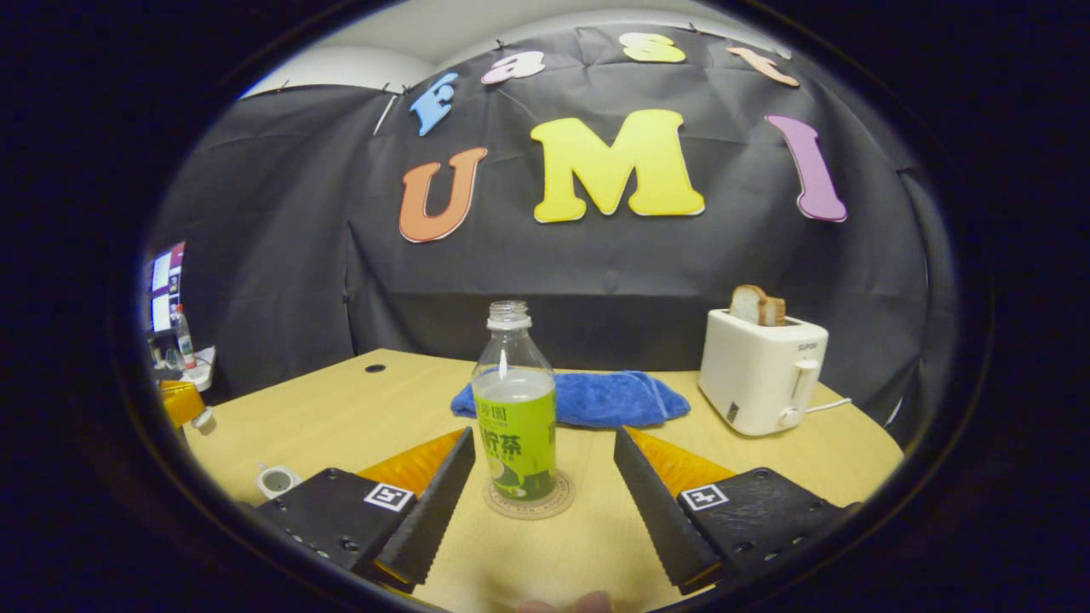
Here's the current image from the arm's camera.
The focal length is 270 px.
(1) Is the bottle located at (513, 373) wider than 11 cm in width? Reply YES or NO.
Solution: NO
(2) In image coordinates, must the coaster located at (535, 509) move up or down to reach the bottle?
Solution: up
